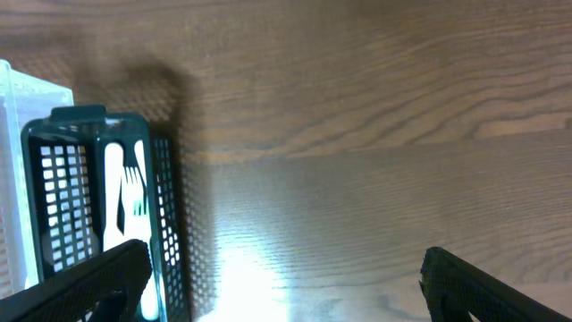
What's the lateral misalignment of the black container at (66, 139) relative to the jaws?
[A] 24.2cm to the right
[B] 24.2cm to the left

[B] 24.2cm to the left

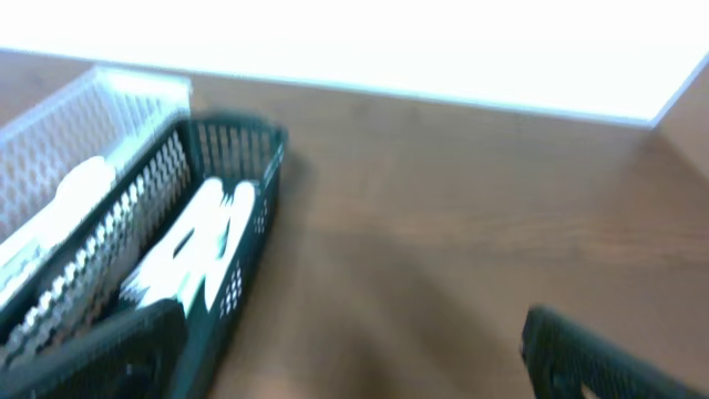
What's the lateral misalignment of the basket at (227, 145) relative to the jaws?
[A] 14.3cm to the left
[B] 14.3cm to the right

[A] 14.3cm to the left

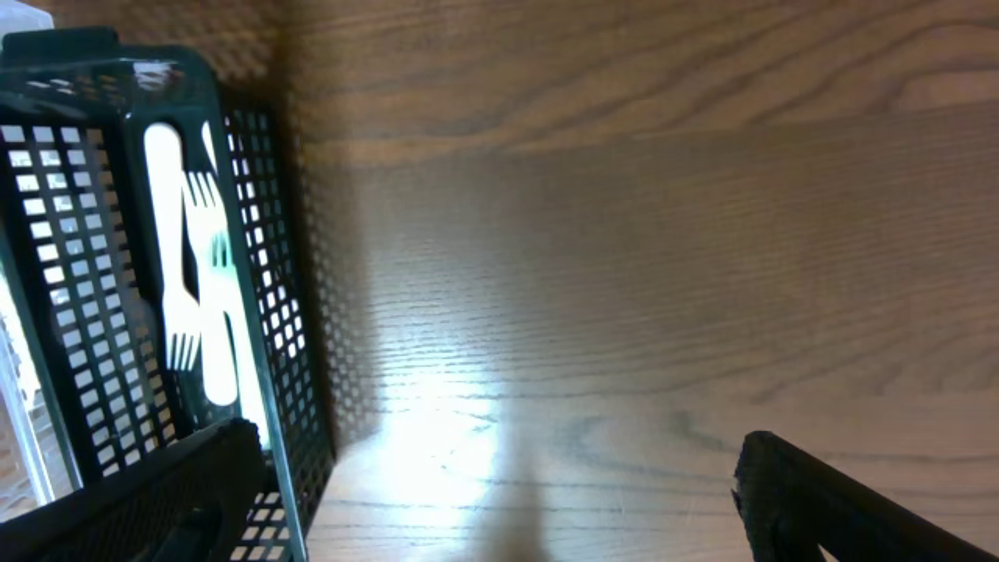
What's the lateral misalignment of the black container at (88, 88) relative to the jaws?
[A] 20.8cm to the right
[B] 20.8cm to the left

[B] 20.8cm to the left

